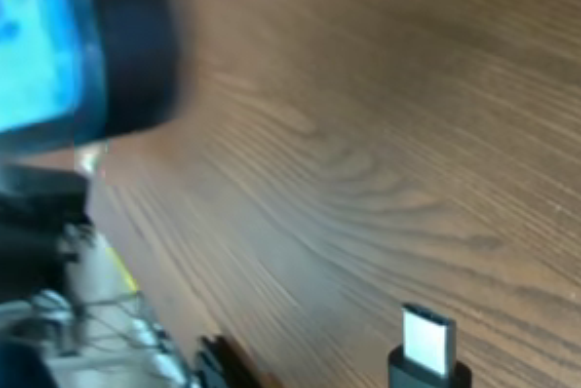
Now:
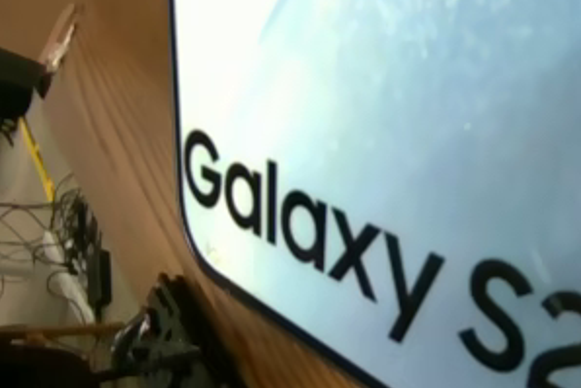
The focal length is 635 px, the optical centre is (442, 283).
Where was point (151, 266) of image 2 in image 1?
[193, 331]
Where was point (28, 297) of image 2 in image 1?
[132, 383]
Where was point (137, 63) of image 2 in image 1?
[151, 151]
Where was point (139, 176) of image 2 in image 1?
[171, 252]
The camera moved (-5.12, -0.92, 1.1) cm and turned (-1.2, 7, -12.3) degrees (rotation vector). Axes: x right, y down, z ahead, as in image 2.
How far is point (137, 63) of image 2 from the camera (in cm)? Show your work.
Match in image 1: (151, 151)
Lens distortion: small
Corrected for the turn = (151, 151) rotated by (1.2, -7, 12.3) degrees = (90, 56)
Parallax in x = 90 - 137 = -47 px
Pixels from centre = 90 - 442 = -352 px
Depth = (focal length * move right - pixels from centre * move ahead) / parallax = (635 * (-5.12) - (-352) * 1.1) / (-47) = (-3251.2 - (-387.2)) / (-47) = -2864 / (-47) = 60.9 cm
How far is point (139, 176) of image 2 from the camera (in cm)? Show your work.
Match in image 1: (171, 252)
Lens distortion: small
Corrected for the turn = (171, 252) rotated by (1.2, -7, 12.3) degrees = (89, 167)
Parallax in x = 89 - 139 = -50 px
Pixels from centre = 89 - 442 = -353 px
Depth = (focal length * move right - pixels from centre * move ahead) / parallax = (635 * (-5.12) - (-353) * 1.1) / (-50) = (-3251.2 - (-388.3)) / (-50) = -2862.9 / (-50) = 57.3 cm
